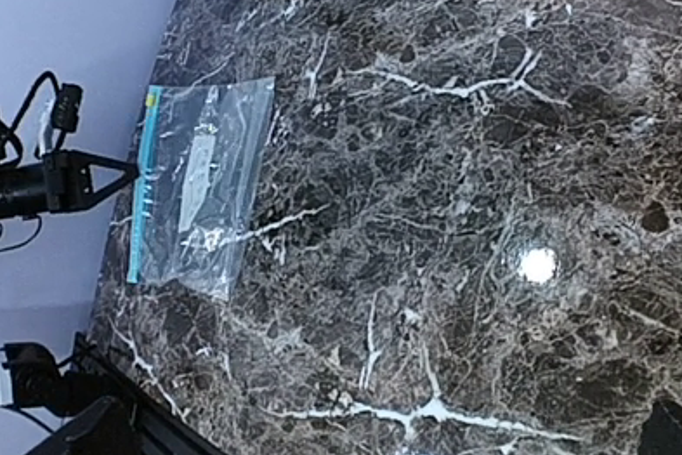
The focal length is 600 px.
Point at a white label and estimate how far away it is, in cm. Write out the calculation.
Pixel: (196, 184)
Edge pixels: (188, 229), (206, 132)
Size in the image = sqrt((206 - 188)**2 + (229 - 132)**2) = 99 px
Actual size ~ 11.2 cm
Distance = focal length * actual size / size in the image = 600 * 11.2 / 99 = 67.9 cm
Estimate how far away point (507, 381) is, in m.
0.321
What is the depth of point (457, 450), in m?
0.327
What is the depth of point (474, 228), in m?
0.375
